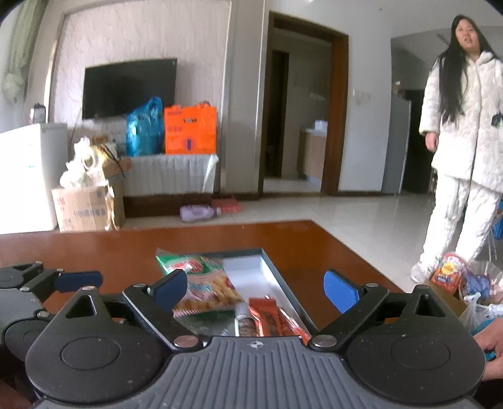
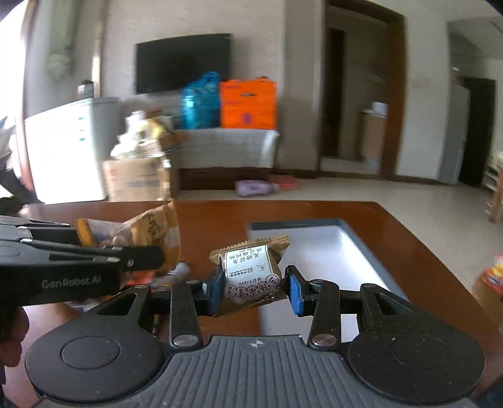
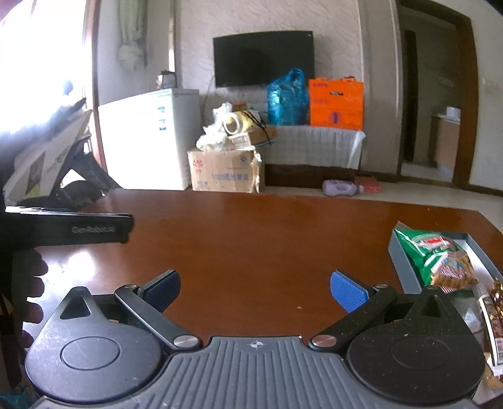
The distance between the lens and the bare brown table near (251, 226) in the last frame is 0.46 m.
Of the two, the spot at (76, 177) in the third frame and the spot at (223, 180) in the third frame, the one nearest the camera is the spot at (76, 177) in the third frame.
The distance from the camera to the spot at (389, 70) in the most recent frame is 1.61 m.
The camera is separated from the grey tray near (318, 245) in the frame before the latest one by 0.41 m.
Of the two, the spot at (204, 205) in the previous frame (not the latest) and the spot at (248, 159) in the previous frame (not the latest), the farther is the spot at (248, 159) in the previous frame (not the latest).
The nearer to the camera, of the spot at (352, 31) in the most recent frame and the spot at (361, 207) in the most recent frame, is the spot at (361, 207) in the most recent frame.
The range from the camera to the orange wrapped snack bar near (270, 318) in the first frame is 0.22 m.
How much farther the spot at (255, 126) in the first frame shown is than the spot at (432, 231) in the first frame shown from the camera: 1.15 m.
